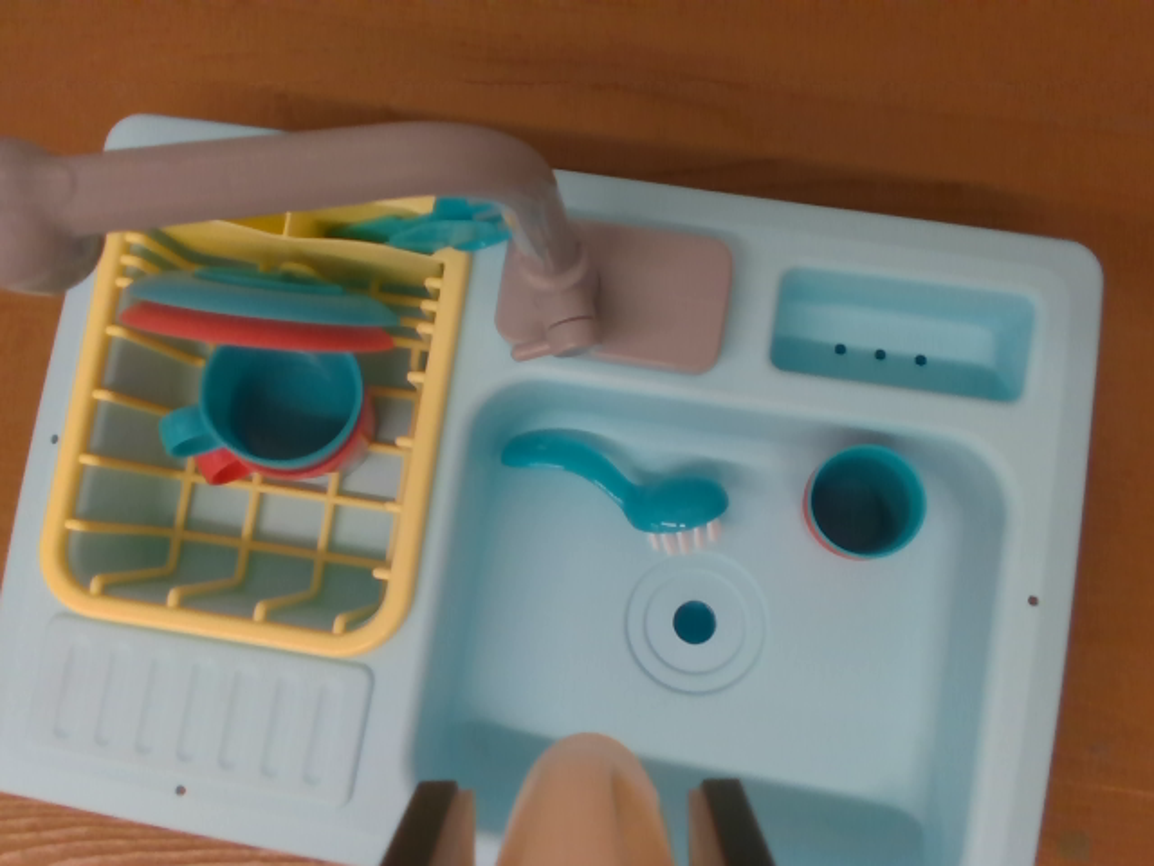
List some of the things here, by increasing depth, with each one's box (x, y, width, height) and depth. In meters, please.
- red plate: [119, 301, 274, 51], 0.375 m
- blue plate: [128, 267, 270, 60], 0.384 m
- red cup: [195, 392, 180, 93], 0.436 m
- blue dish brush: [501, 429, 227, 125], 0.437 m
- blue cup: [804, 446, 123, 113], 0.448 m
- toy kitchen sink: [0, 173, 1102, 693], 0.451 m
- blue cup: [160, 346, 204, 125], 0.454 m
- yellow dish rack: [41, 198, 428, 459], 0.458 m

